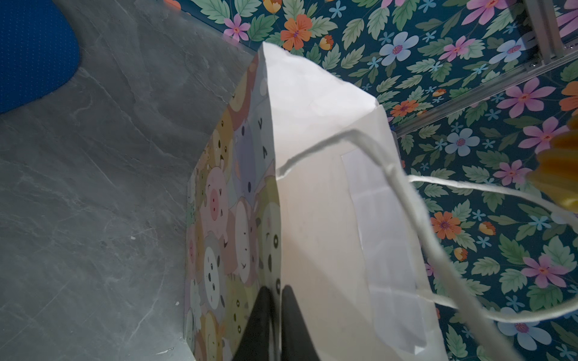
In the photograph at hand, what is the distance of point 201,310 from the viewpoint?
20.5cm

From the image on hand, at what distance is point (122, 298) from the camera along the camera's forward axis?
0.252 metres

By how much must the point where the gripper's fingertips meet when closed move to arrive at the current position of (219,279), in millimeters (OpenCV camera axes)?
(-47, 23, 70)

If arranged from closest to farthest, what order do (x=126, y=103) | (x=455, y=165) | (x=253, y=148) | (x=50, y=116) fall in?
(x=253, y=148) < (x=50, y=116) < (x=126, y=103) < (x=455, y=165)

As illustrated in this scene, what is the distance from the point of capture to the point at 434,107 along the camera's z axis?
0.728m

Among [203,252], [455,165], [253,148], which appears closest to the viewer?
[253,148]

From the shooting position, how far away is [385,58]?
0.543 m

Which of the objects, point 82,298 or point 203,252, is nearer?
point 203,252

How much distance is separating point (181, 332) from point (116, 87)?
34.9 centimetres

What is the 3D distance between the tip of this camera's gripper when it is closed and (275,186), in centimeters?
4.9

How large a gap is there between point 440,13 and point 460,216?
554 millimetres

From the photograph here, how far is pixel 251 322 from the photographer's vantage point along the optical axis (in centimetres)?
7.2

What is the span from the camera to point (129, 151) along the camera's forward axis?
11.59 inches

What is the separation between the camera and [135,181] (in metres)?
0.289

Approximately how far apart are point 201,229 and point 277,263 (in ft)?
0.540

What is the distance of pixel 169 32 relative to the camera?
37.7cm

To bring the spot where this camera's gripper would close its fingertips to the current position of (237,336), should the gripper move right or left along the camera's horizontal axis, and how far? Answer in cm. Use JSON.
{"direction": "left", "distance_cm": 2.4}

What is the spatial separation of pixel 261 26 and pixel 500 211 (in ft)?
2.655

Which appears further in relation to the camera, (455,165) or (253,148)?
(455,165)

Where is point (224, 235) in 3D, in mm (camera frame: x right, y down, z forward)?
(-41, 39, 157)

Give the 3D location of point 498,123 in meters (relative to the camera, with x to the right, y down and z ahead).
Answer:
(0.672, -0.167, 0.610)

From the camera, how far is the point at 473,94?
0.651 metres

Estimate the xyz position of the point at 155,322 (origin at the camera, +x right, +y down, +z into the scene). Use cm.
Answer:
(-15.9, 17.2, 26.3)

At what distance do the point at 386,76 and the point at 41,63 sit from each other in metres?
0.726

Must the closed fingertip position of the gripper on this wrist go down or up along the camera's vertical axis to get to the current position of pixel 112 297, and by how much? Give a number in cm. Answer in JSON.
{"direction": "down", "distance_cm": 8.2}

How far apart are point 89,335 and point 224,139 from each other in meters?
0.269

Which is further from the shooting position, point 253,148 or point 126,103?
point 126,103
